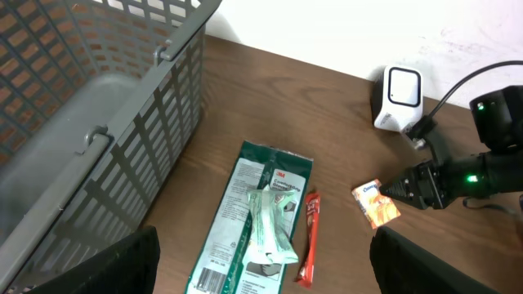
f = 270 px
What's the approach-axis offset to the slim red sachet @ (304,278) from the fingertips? 20.1 cm
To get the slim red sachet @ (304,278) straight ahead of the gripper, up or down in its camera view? down
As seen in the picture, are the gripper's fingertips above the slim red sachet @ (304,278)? yes
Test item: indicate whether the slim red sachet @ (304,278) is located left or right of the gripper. right
